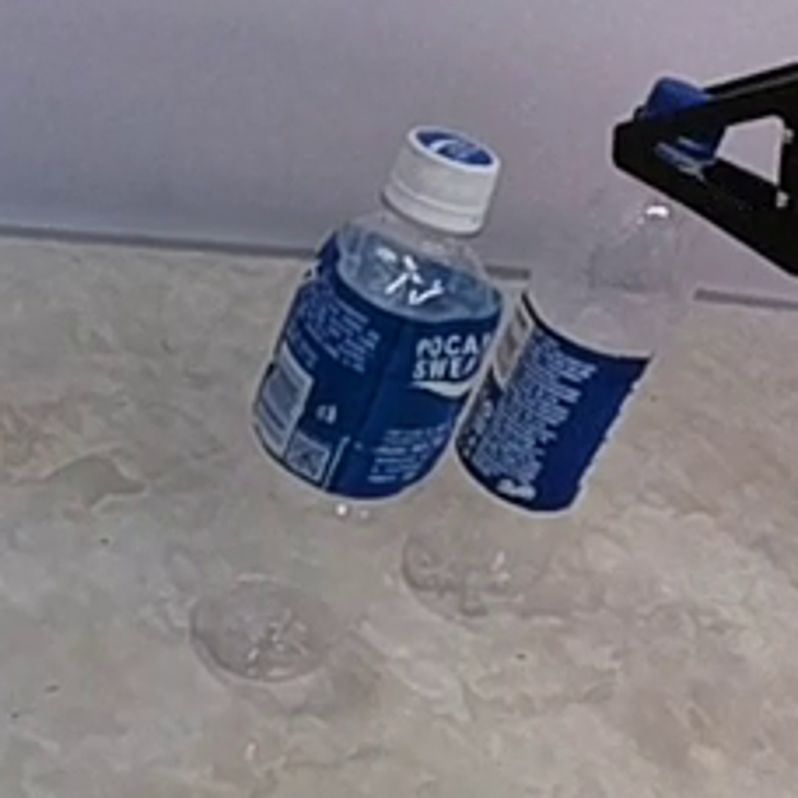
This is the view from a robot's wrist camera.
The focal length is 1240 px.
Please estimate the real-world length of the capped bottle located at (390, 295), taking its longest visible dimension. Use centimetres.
about 11.9 cm
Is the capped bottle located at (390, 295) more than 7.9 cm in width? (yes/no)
no
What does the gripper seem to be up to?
It seems to be grasping or releasing a plastic bottle by its blue cap.
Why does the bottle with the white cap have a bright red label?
Its label is actually blue with white lettering, not red.
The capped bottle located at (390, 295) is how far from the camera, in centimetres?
about 36.6 cm
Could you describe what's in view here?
Two clear plastic bottles with blue labels stand close together on a mottled beige-grey surface, with a plain pale backdrop behind them. One has a white cap and the other a blue cap, and a black gripper part reaches in from the right at the blue cap.
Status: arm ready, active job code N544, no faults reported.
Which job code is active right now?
N544
